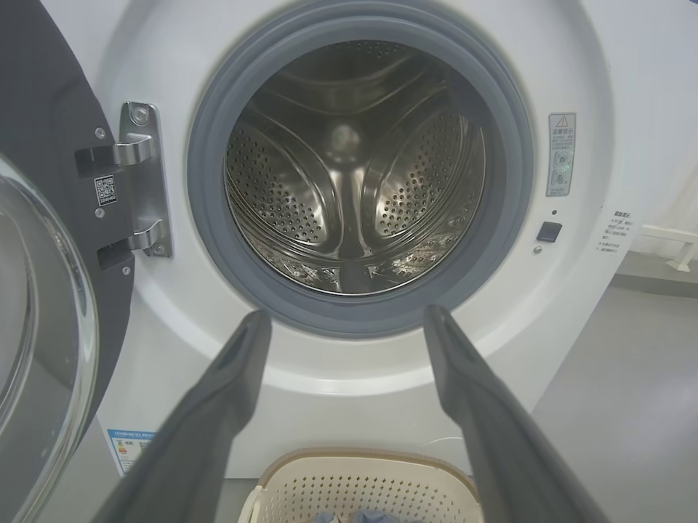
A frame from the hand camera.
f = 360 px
Taking depth into account, pixel (x=395, y=139) and pixel (x=689, y=258) are 1405 mm apart.
Between pixel (x=689, y=258) and pixel (x=237, y=486), the more distant from the lens is pixel (x=689, y=258).
Relative to the camera, pixel (x=395, y=139) sits at a depth of 601 mm.
Looking at pixel (x=528, y=72) and pixel (x=430, y=415), what sits nearer the lens is pixel (x=528, y=72).
